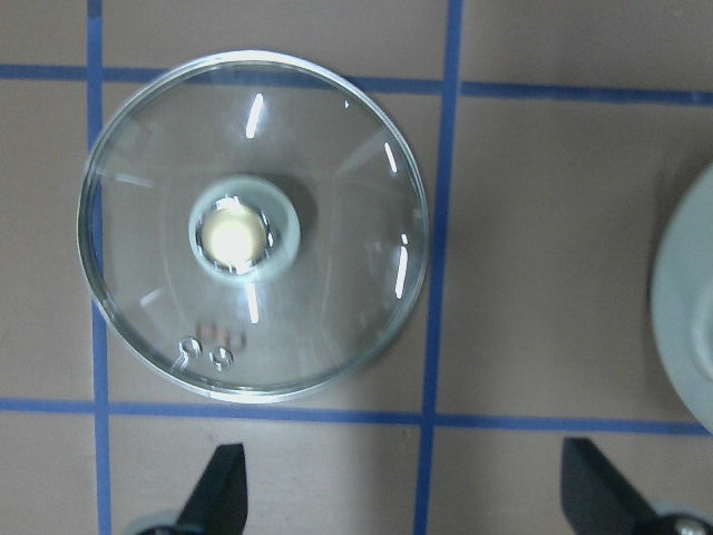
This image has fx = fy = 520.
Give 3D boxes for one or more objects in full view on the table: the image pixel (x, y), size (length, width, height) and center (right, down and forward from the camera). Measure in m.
- clear glass lid: [253, 225], [0.232, 0.228, 0.045], [-0.071, -0.021, 0.331] m

